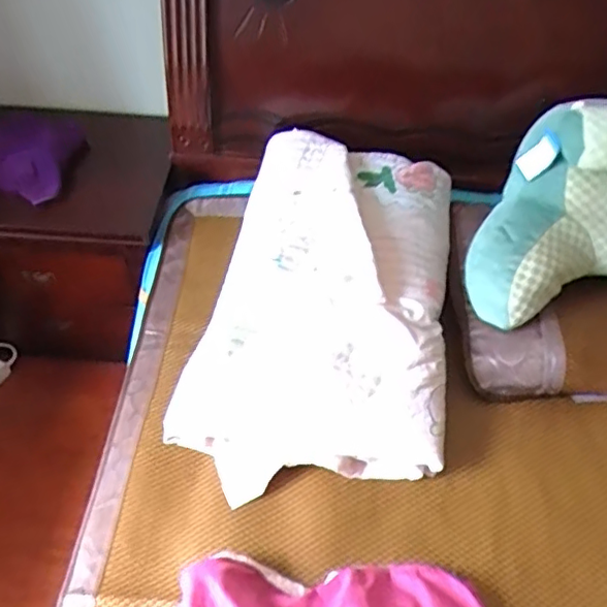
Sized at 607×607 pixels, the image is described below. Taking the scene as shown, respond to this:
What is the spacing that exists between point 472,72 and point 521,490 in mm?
831

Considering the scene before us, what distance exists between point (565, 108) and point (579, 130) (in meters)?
0.090

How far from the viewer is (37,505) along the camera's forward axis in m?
1.297

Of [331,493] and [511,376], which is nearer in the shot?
[331,493]

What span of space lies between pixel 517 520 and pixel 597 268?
434 mm

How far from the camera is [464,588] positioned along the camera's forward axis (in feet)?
2.524

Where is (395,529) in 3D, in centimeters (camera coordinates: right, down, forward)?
(13.0, 31.7, 86.6)

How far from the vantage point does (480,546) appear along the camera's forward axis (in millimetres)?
854

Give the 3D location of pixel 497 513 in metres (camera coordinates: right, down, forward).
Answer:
(0.277, 0.301, 0.884)

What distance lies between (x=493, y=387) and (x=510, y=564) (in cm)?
26.4

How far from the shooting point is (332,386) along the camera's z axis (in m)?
0.908

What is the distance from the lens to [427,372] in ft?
3.025

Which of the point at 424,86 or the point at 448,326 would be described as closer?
the point at 448,326

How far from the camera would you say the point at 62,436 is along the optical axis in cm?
139.3

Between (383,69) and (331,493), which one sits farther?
(383,69)

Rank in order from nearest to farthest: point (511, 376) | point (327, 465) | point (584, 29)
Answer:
point (327, 465) → point (511, 376) → point (584, 29)

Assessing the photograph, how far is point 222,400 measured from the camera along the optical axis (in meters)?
0.916

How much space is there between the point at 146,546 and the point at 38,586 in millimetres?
466

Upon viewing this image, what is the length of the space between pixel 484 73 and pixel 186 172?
2.118 feet

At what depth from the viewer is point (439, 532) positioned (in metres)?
0.863

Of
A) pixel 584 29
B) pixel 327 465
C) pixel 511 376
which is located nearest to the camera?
pixel 327 465

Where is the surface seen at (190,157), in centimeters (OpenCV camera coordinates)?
(-22.4, -29.0, 122.2)

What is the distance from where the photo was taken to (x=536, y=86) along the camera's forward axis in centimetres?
126.1
